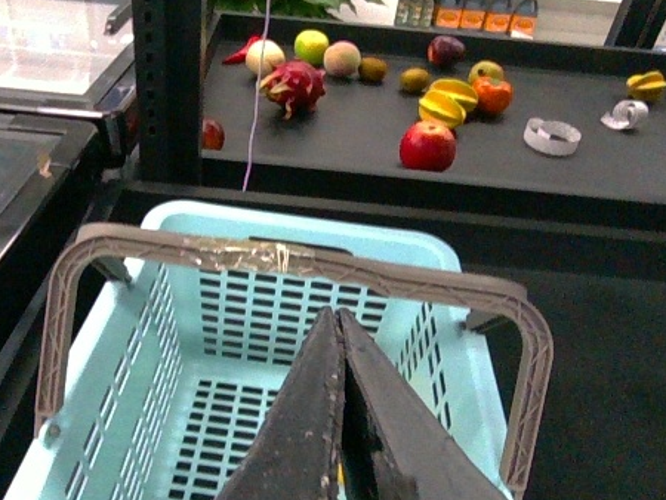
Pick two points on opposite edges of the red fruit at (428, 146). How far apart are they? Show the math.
Real size ≈ 9.3 cm
Edges: (400, 146), (455, 146)
Size in pixels = 455 - 400 = 55 px
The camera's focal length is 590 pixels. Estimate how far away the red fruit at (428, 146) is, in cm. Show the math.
Depth = focal length · real size / size in pixels = 590 · 9.3 / 55 = 99.8 cm
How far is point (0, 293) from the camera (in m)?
0.547
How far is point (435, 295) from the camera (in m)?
0.325
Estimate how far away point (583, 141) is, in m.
1.220
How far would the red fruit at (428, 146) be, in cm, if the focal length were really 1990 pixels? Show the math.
Depth = focal length · real size / size in pixels = 1990 · 9.3 / 55 = 336.5 cm
